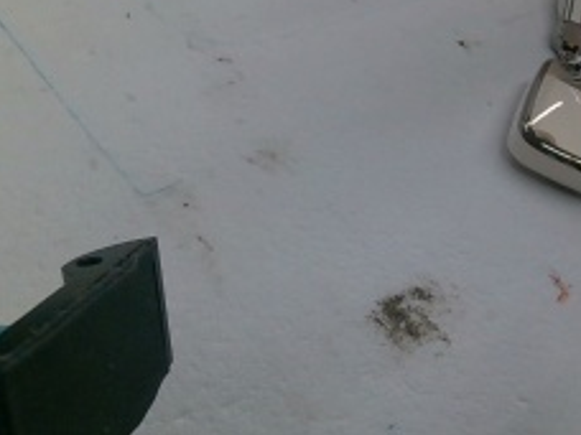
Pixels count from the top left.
Prompt: The spot seen at (217, 80) — depth?
Response: 217mm from the camera.

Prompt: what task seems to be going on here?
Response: it's not clear, but the gripper may be reaching toward or moving near the shiny object on the right.

Prompt: Which of the surface at (291, 105) and the surface at (378, 240) is at the greater distance from the camera?
Response: The surface at (291, 105), by depth.

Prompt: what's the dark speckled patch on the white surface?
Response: it looks like a smudge or a scatter of dark dirt.

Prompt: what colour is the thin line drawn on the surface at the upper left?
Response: light blue

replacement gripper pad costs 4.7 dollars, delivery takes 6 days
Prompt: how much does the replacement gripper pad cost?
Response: the replacement gripper pad costs 4.7 dollars.

